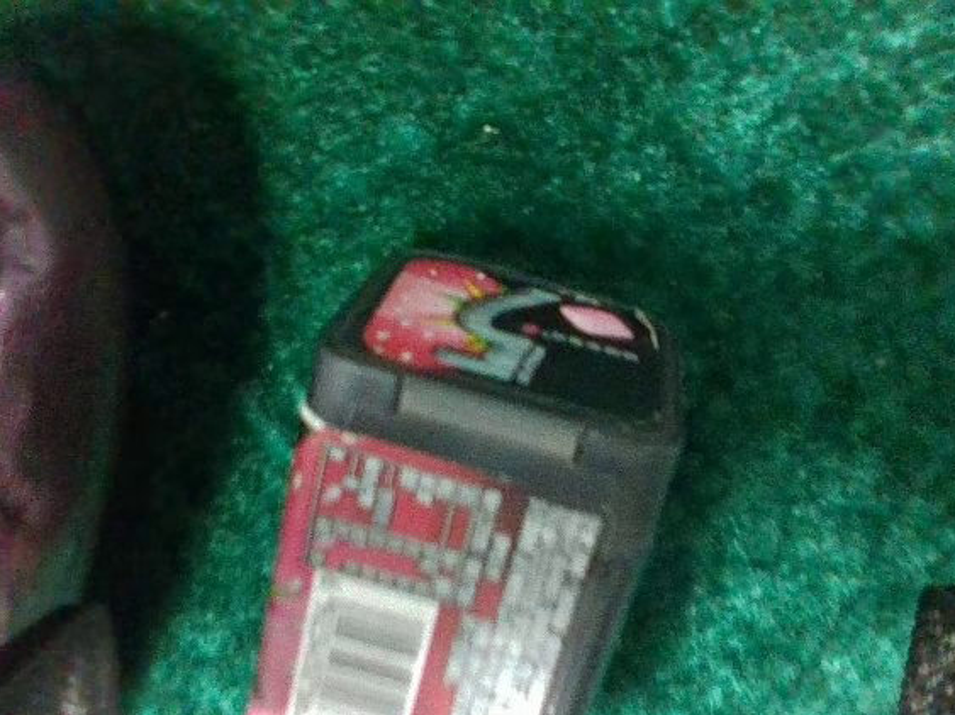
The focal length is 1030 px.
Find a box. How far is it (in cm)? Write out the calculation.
Location: (475, 561)
Edges: (283, 523), (633, 588)
Size in the image = sqrt((633 - 283)^2 + (588 - 523)^2) = 356 px
Actual size ≈ 4.0 cm
Distance from the camera = focal length * actual size / size in the image = 1030 * 4.0 / 356 = 11.6 cm
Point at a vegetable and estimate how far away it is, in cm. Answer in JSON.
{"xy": [0, 390], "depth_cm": 11.7}
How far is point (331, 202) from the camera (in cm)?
14.4
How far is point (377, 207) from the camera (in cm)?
14.4
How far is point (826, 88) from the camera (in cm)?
13.5
